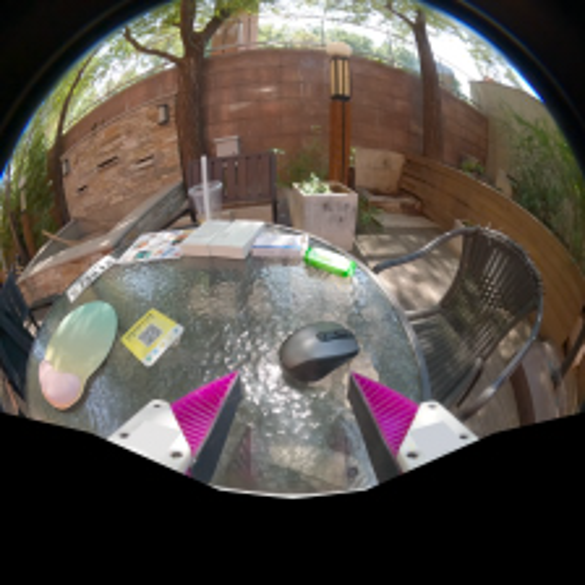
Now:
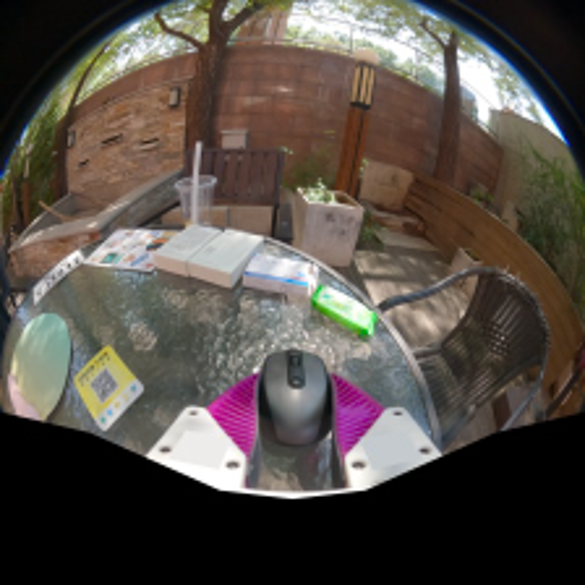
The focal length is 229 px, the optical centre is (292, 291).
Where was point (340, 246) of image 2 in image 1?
[341, 232]
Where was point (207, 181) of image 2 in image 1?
[215, 184]
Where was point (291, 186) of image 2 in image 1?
[287, 183]
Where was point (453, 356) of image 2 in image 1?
[452, 314]
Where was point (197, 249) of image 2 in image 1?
[214, 236]
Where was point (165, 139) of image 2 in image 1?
[160, 155]
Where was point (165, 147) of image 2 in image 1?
[162, 163]
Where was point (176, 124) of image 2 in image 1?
[168, 139]
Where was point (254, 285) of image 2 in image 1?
[261, 254]
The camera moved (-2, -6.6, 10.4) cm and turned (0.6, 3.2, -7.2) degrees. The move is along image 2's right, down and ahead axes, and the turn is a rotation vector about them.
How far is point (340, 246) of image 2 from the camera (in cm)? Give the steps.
Match in image 1: (341, 232)
Lens distortion: small
With the camera's turn undone = (341, 232) rotated by (-0.6, -3.2, 7.2) degrees = (334, 241)
Shift in x = 334 - 340 = -6 px, too small to triangulate
Depth ≈ 166.6 cm
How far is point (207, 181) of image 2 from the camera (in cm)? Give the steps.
Match in image 1: (215, 184)
Lens distortion: too large to triangulate
Depth ≈ 39.8 cm
